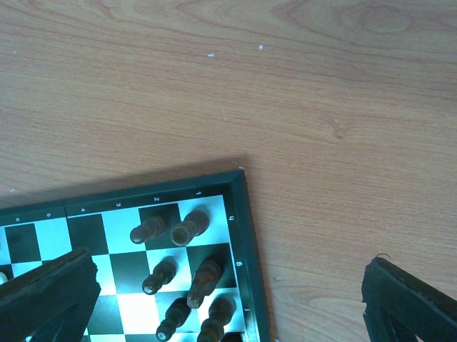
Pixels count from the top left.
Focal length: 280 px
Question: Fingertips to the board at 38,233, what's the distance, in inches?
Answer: roughly 7.9 in

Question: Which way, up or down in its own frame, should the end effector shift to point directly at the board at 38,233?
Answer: down

